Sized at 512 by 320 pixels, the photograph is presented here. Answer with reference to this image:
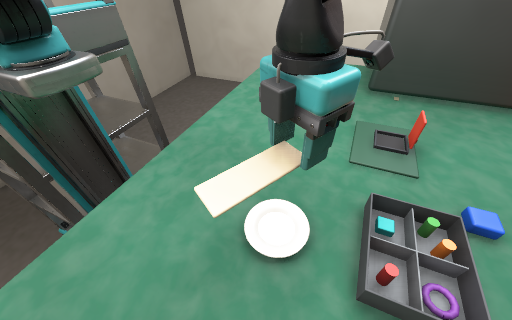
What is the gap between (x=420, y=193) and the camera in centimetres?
45.4

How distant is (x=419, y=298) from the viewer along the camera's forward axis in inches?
11.23

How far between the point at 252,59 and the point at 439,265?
8.587ft

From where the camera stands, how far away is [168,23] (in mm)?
2512

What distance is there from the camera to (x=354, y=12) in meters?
1.888

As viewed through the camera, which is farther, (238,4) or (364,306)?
(238,4)

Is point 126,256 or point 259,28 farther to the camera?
point 259,28

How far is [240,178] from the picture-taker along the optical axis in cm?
25.1

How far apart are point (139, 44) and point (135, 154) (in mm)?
1710

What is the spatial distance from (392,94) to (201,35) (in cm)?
251.8

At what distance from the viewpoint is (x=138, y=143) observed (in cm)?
122.9

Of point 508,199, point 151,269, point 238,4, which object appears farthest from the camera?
point 238,4

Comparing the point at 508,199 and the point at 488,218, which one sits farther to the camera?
the point at 508,199

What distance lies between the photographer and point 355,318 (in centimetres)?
30.1

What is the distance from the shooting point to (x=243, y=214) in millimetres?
434

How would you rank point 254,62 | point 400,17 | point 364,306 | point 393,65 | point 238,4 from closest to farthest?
point 364,306
point 400,17
point 393,65
point 238,4
point 254,62

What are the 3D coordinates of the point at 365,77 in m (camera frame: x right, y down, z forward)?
(0.465, -0.350, 0.911)

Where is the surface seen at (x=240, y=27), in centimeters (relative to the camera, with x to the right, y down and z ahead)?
(-17.1, -146.2, 236.9)

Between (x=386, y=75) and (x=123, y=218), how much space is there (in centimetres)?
89.4

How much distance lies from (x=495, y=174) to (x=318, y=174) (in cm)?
39.4

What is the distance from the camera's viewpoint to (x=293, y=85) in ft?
0.654

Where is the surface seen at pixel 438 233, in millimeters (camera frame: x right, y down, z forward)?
(327, 132, 384)

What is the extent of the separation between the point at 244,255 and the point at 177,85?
9.396 ft
